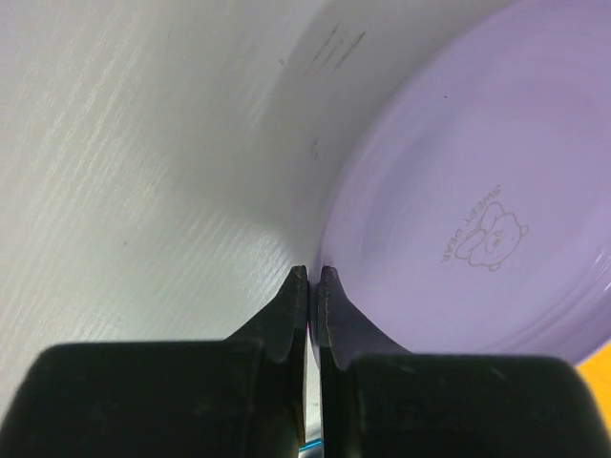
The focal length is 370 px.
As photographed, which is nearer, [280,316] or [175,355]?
[175,355]

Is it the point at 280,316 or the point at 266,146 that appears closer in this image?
the point at 280,316

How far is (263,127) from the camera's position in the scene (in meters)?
0.136

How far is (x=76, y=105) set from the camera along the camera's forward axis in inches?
4.92

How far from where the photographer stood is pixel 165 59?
0.123m

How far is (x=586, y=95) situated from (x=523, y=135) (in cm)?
2.8

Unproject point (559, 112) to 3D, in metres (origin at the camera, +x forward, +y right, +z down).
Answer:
(0.148, 0.100, -0.047)

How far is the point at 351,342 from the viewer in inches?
3.03

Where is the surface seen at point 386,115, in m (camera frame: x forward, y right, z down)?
(0.139, 0.028, -0.043)

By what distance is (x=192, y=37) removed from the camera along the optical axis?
12.2 cm

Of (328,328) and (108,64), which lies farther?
(108,64)

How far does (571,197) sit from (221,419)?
0.194m

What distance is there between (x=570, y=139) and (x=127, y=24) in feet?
0.572

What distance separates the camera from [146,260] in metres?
0.154

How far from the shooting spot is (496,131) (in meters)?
0.147

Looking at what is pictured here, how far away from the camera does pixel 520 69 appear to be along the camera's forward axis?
0.136m

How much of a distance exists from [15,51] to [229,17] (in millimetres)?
67
